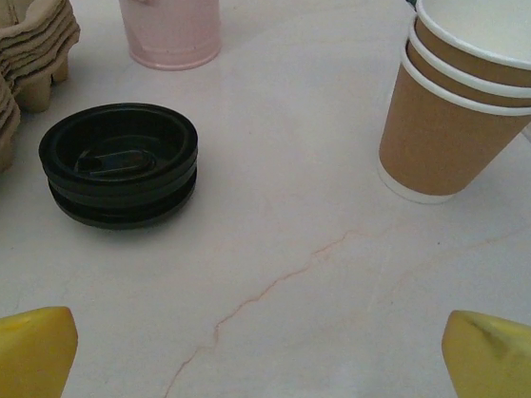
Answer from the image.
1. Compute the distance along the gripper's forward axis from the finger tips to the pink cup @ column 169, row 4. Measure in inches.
Roughly 11 inches.
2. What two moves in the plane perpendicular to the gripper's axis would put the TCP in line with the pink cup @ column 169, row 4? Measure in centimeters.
Left by 7 centimeters, up by 8 centimeters.
